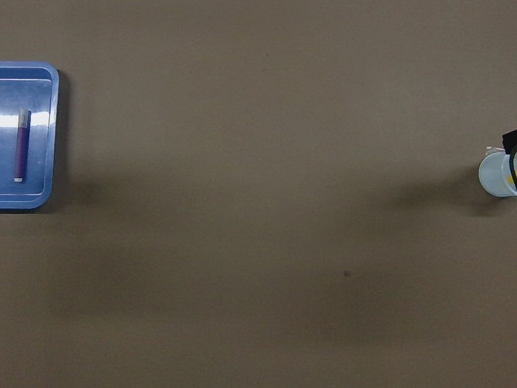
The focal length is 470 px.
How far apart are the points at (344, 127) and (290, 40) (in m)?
0.202
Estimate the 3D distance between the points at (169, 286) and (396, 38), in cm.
64.0
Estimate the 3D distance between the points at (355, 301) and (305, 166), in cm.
25.8
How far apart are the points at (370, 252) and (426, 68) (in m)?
0.368
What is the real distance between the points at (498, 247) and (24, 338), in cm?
86.2
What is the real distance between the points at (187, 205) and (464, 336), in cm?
54.9
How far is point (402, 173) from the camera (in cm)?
88.0
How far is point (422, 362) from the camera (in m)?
0.826
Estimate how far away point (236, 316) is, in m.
0.835
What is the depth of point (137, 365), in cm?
82.0
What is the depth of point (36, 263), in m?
0.841
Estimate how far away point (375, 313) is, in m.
0.843
